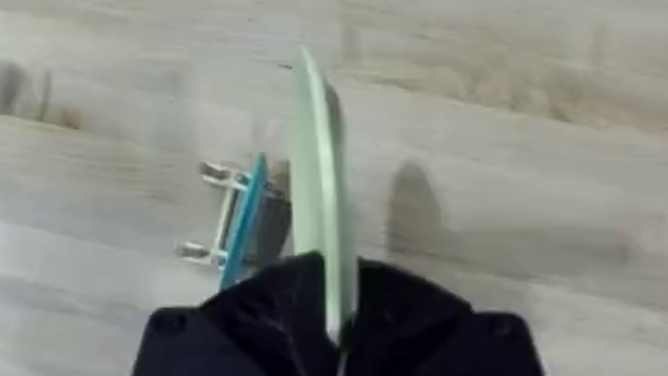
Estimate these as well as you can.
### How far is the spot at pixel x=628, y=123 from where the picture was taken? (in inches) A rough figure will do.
about 22in

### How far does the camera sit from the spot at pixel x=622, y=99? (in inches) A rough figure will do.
about 22in

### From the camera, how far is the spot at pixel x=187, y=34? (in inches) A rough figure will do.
about 23in

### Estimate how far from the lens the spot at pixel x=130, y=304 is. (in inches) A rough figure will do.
about 23in

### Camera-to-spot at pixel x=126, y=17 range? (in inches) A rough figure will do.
about 24in

